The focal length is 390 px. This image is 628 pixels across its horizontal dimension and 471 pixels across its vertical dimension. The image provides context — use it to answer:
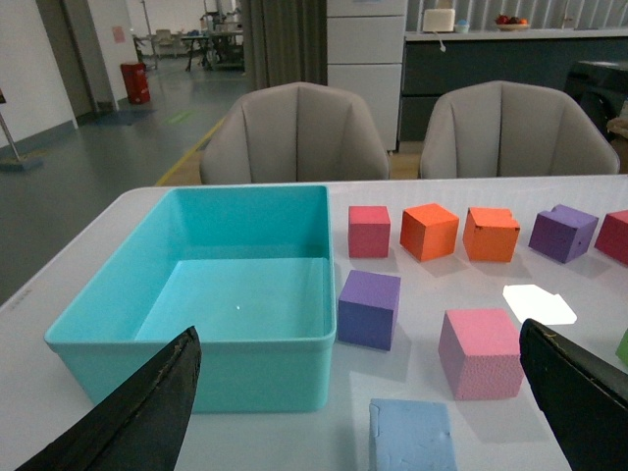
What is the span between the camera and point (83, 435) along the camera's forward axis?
0.215ft

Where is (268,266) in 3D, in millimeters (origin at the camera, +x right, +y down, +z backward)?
(-68, 37, -581)

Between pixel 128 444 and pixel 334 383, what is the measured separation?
1.150ft

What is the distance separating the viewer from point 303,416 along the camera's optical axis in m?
0.36

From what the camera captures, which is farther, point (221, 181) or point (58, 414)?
point (221, 181)

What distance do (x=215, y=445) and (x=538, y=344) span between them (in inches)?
12.90

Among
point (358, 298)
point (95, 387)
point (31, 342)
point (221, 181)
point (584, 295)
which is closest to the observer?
point (95, 387)

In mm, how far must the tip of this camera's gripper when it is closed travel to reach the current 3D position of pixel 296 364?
235

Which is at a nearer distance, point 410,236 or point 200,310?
point 200,310

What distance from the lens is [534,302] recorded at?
1.640ft

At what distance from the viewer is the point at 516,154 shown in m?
1.04

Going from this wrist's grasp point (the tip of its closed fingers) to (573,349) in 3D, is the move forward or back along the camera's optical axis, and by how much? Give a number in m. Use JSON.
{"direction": "back", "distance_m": 0.018}

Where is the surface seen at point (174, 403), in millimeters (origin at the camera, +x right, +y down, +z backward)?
(-30, 35, -84)

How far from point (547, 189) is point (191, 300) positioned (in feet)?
2.42

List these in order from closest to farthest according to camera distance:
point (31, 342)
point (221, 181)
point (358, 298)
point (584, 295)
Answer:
point (358, 298) < point (31, 342) < point (584, 295) < point (221, 181)

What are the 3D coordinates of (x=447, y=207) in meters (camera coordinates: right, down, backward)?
(0.255, -0.065, -0.750)

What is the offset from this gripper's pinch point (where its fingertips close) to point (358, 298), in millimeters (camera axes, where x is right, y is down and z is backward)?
(37, 39, -308)

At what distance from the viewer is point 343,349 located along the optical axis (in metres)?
0.44

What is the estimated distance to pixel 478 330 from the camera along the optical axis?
1.196 ft

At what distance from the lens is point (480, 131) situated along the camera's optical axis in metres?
1.03

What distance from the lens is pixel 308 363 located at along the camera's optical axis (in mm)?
322

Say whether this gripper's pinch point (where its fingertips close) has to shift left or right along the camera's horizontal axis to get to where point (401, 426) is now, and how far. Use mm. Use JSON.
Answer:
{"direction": "right", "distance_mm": 55}

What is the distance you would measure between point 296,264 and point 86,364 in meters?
0.31

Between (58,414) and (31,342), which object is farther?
(31,342)

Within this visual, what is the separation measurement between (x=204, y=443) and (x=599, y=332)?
0.45 meters

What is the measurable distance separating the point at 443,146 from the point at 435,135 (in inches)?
1.33

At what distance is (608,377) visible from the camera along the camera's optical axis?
0.247ft
